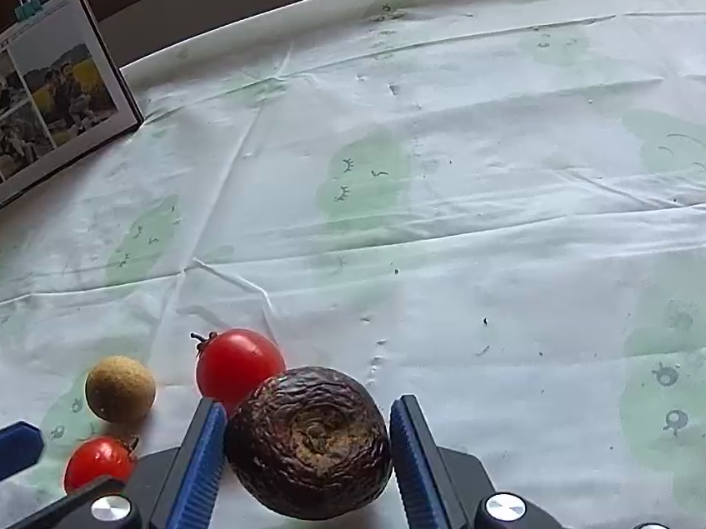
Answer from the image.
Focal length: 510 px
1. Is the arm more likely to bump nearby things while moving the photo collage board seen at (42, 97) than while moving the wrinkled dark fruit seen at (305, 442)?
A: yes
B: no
A: yes
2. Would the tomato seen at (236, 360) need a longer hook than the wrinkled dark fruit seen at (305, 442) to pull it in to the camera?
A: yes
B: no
A: yes
